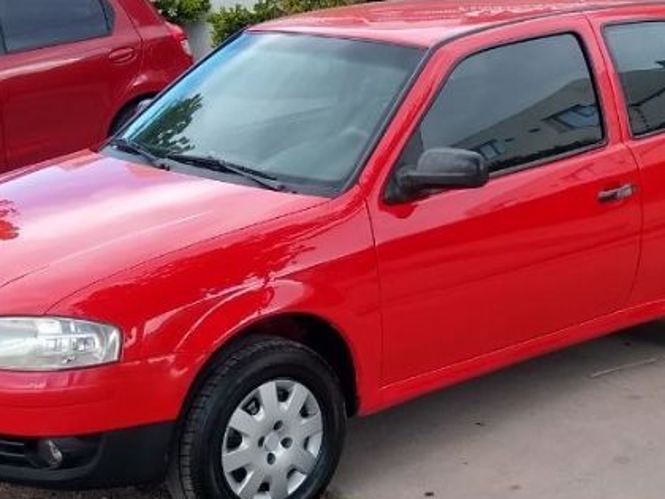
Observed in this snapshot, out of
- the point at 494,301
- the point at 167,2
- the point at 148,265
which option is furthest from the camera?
the point at 167,2

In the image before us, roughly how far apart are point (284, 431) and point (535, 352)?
1272 mm

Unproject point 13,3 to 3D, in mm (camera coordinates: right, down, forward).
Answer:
(-2046, -1574, 8955)

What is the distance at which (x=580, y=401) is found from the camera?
18.3 feet

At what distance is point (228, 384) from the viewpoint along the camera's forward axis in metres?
4.23

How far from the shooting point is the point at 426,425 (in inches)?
211

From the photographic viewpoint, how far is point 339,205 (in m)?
4.60

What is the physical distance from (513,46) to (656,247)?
1.03 m

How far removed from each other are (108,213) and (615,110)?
6.82 ft

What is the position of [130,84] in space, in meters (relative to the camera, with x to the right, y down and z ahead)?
(-1.34, -1.09, 9.26)

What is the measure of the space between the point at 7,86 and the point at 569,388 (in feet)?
14.8

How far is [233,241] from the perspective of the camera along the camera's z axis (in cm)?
435

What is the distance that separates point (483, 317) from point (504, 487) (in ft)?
2.01

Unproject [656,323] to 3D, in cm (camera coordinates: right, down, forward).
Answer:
(154, 35, 666)

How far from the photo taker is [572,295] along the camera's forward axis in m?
5.30

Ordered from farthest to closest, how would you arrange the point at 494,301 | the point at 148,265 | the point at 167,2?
the point at 167,2
the point at 494,301
the point at 148,265

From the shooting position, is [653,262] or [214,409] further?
[653,262]

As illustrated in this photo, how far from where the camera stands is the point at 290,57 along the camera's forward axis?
214 inches

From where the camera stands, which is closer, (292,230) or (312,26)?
(292,230)

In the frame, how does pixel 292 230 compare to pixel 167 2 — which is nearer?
pixel 292 230

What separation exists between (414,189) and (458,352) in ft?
2.13

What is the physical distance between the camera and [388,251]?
4.64m

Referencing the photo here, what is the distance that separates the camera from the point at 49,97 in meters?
8.87
